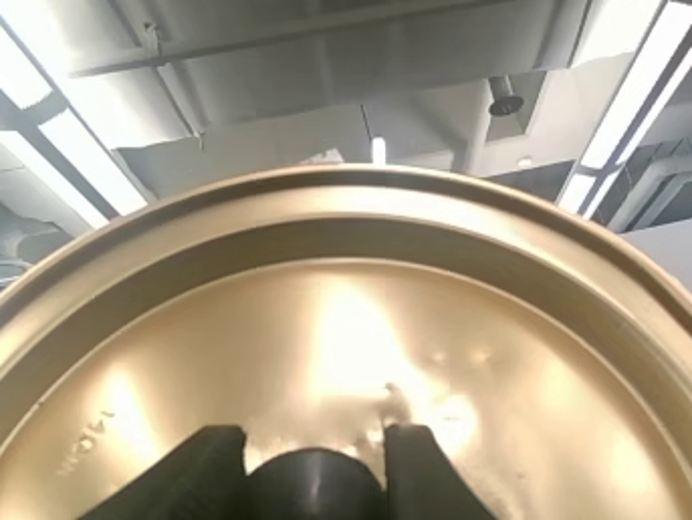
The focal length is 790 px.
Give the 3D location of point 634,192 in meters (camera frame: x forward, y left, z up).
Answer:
(4.421, -1.662, 0.390)

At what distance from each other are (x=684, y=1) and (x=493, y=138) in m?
1.85

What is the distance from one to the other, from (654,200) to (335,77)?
2717 mm

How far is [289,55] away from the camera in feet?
7.96

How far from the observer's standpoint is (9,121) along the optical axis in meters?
2.14

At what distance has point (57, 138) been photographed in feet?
7.42

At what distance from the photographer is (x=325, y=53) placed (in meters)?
2.45

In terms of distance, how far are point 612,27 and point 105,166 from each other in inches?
66.25

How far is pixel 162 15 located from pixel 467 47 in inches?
38.25

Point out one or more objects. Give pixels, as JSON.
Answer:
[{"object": "gold lid", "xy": [588, 387]}]

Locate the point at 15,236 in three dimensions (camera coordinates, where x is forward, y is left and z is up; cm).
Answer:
(359.2, 147.0, 10.3)

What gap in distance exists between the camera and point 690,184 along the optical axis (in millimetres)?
4465

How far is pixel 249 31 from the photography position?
2.26 meters

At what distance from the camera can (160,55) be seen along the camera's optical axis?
227.7cm

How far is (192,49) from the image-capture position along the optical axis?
230.6 centimetres
